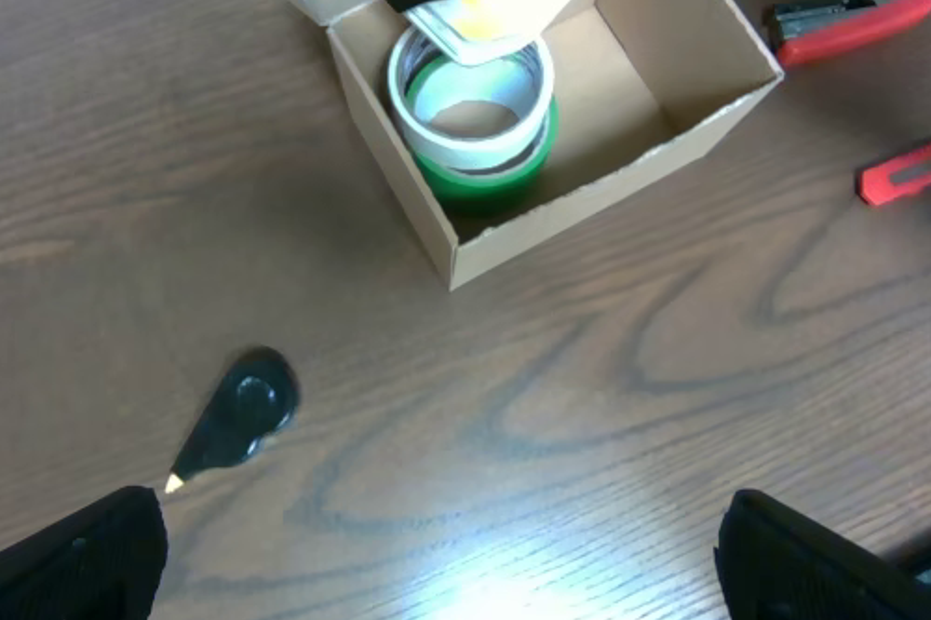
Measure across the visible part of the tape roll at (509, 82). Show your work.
Physical size ≈ 8.1 cm
Opposite edges: (389, 94), (548, 109)
Apparent size = sqrt((548 - 389)^2 + (109 - 94)^2) = 160 px
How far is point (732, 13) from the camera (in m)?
0.305
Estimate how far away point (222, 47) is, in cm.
41.3
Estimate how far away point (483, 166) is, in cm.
32.3
